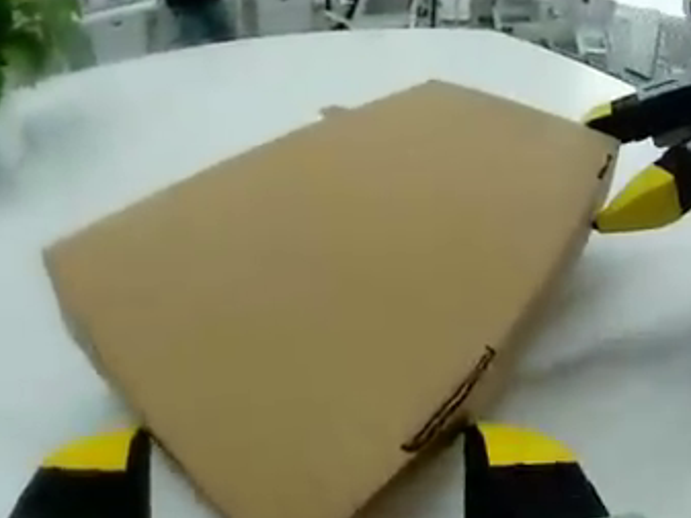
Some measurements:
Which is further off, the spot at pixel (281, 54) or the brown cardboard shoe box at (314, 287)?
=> spot at pixel (281, 54)
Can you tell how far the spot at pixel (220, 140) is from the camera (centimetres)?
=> 44.3
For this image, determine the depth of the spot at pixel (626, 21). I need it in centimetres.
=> 355.8
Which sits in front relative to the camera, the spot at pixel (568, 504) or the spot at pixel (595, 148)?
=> spot at pixel (568, 504)
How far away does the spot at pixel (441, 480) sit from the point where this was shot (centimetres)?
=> 16.8
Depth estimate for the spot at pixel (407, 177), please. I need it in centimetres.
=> 17.6
